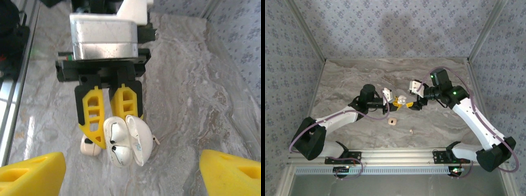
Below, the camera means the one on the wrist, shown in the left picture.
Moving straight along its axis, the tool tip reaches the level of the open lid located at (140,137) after 4 centimetres.
